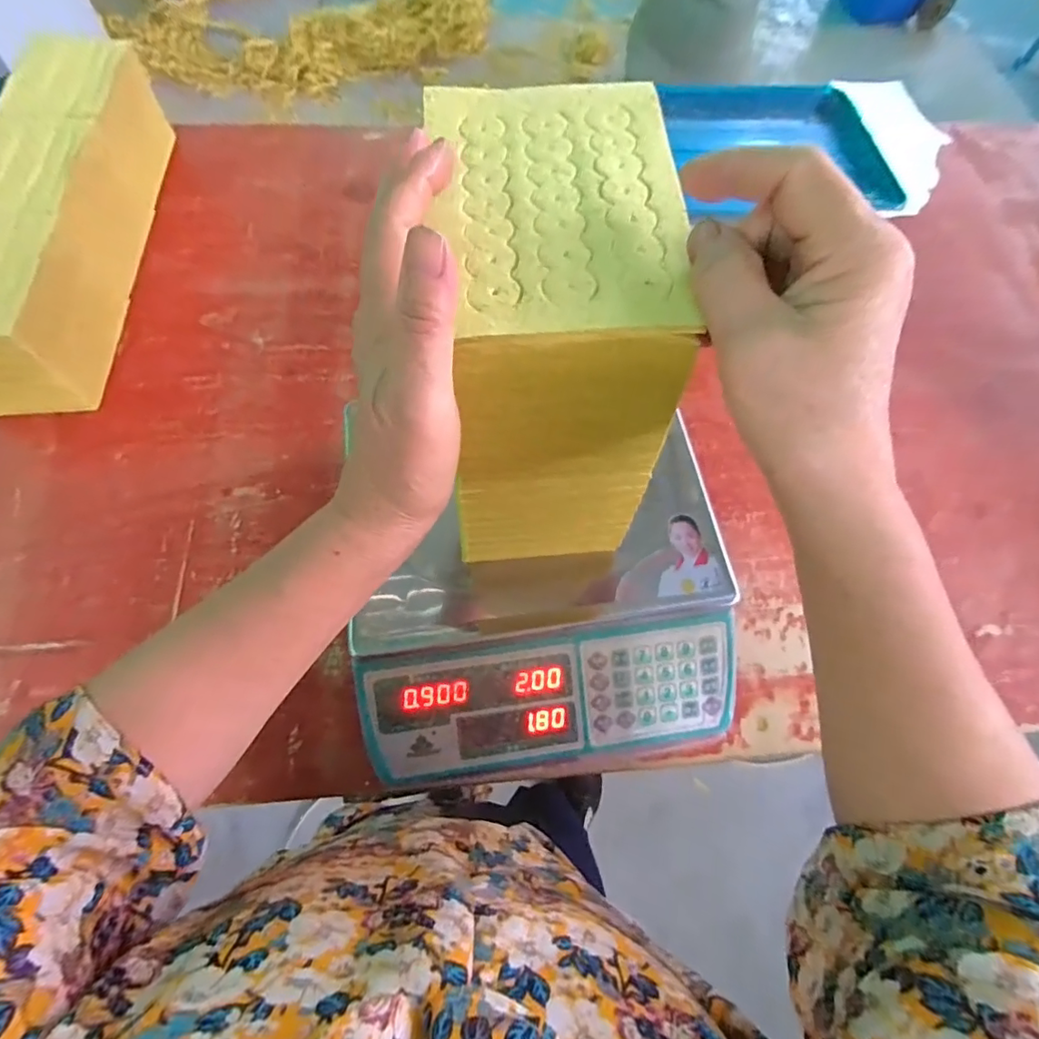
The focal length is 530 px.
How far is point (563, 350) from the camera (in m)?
0.273
